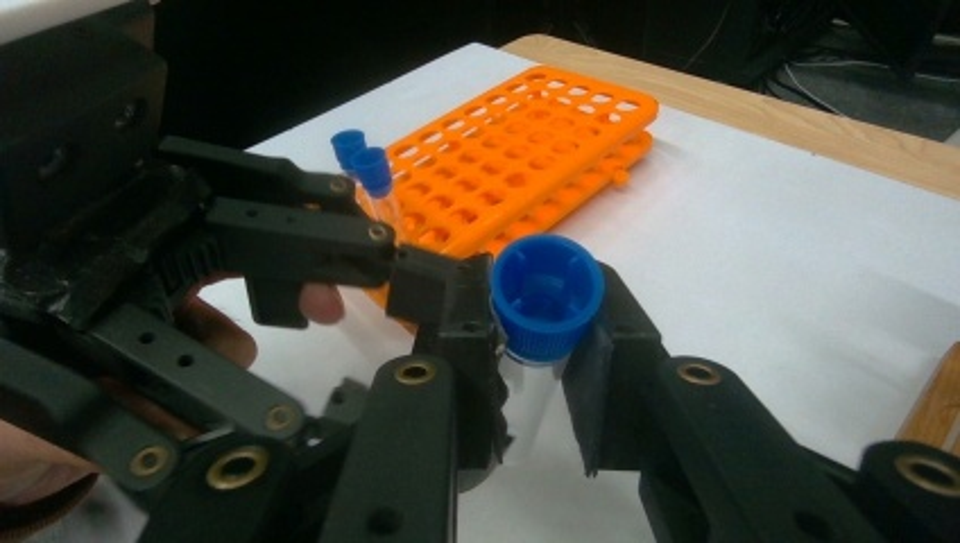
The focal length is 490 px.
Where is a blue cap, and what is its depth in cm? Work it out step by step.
Location: (549, 277)
Endpoints: (547, 236), (547, 360)
Size in pixels = 360 - 236 = 124 px
Real size ≈ 2.2 cm
Distance = focal length * real size / size in pixels = 490 * 2.2 / 124 = 8.7 cm
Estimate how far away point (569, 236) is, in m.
0.333
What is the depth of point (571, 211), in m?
0.332
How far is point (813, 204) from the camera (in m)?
0.320
